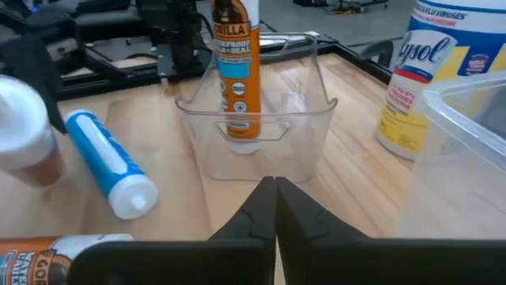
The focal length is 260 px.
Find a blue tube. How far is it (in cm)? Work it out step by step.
Pixel: (107, 161)
Edges: (91, 173), (126, 152)
Size in the image = √((126 − 91)² + (173 − 152)²) = 41 px
Actual size ≈ 4.6 cm
Depth = focal length × actual size / size in the image = 260 × 4.6 / 41 = 29.2 cm
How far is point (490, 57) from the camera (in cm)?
23.5
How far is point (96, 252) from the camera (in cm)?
3.5
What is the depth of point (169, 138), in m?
0.40
